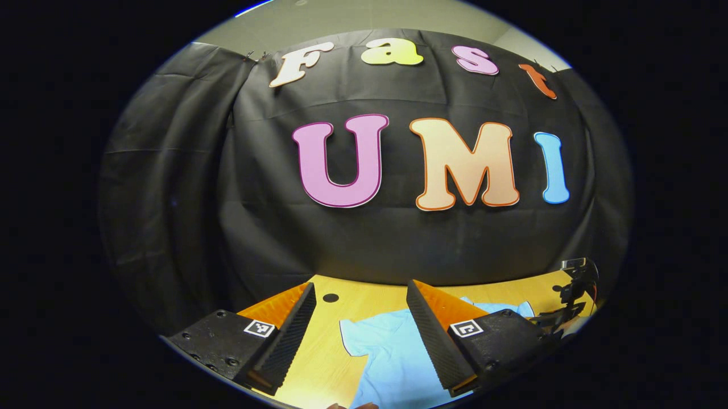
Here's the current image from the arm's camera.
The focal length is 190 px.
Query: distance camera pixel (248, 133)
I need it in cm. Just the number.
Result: 57.9
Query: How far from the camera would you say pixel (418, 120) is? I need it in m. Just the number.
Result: 0.448
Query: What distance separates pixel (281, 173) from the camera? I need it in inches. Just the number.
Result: 22.2
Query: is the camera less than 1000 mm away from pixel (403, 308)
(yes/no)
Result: Yes.
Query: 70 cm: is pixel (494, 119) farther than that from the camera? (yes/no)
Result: No.
